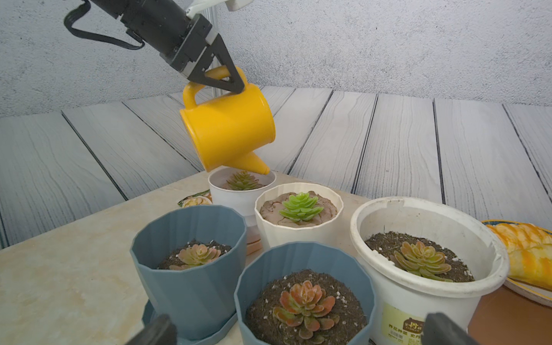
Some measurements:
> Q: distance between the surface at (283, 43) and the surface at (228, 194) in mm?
490 mm
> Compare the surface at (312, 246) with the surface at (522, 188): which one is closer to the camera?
The surface at (312, 246)
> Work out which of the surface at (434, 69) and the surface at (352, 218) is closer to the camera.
The surface at (352, 218)
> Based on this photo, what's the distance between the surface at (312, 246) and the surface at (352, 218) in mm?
60 mm
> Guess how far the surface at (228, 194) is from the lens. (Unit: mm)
461 mm
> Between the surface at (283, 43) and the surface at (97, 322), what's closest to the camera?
The surface at (97, 322)
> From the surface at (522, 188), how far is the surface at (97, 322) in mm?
736 mm
